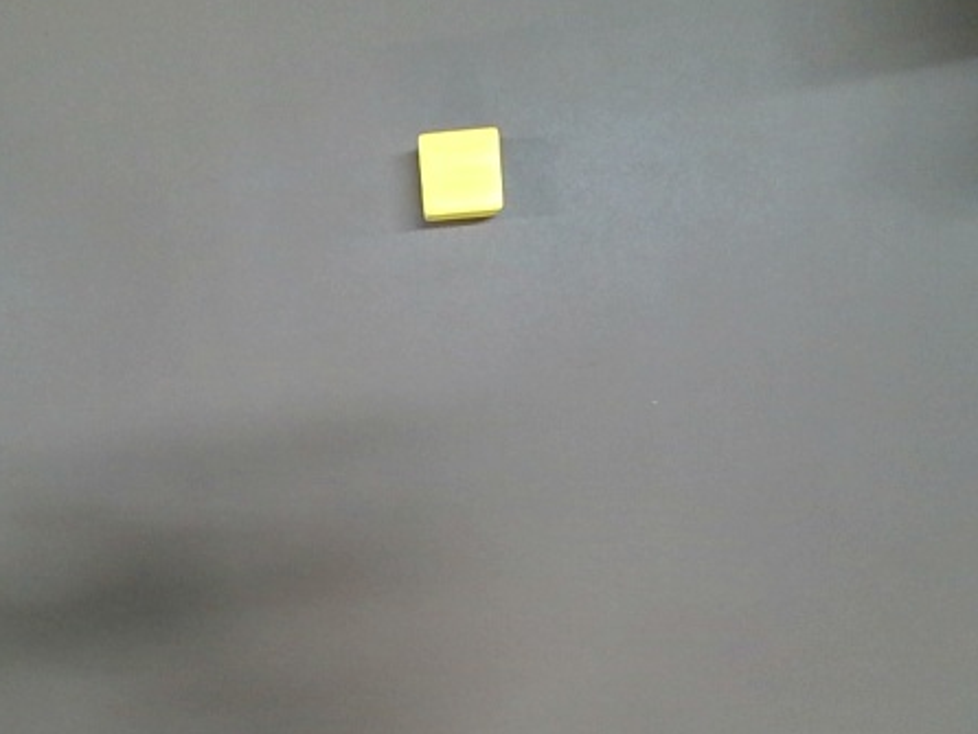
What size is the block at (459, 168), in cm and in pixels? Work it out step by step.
Physical span ≈ 5.4 cm
Opposite edges: (457, 130), (463, 221)
Span in pixels = √((463 - 457)² + (221 - 130)²) = 91 px
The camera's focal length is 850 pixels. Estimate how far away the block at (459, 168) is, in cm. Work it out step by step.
Distance from the camera = focal length × physical span / span in pixels = 850 × 5.4 / 91 = 50.4 cm
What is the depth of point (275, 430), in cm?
59.9
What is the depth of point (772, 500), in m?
0.605
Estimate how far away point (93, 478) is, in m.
0.609
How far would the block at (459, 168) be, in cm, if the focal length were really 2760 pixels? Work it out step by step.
Distance from the camera = focal length × physical span / span in pixels = 2760 × 5.4 / 91 = 163.8 cm
